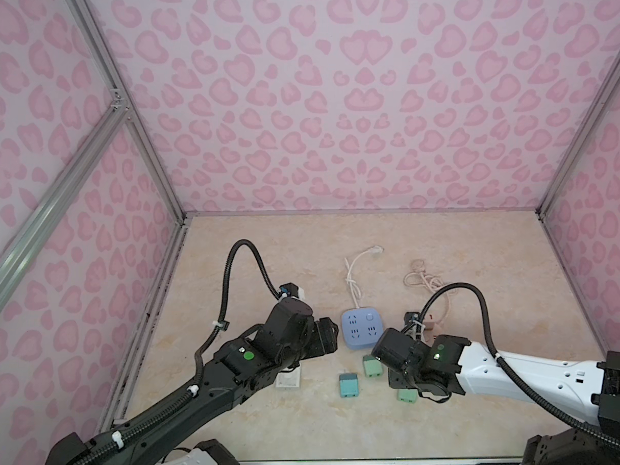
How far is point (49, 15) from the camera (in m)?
0.736
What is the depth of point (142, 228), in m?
1.073
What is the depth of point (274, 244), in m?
1.158
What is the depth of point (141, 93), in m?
0.949
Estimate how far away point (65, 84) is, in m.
0.783
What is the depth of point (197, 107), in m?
0.992
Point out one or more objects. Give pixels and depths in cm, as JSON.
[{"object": "teal plug adapter", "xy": [349, 384], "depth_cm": 86.2}, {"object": "white power strip cable", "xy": [375, 249], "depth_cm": 111.2}]
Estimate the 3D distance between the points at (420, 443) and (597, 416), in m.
0.461
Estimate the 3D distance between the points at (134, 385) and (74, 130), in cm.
59.1
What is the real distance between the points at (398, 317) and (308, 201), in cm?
48.2
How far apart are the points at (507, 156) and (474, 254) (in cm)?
30.3
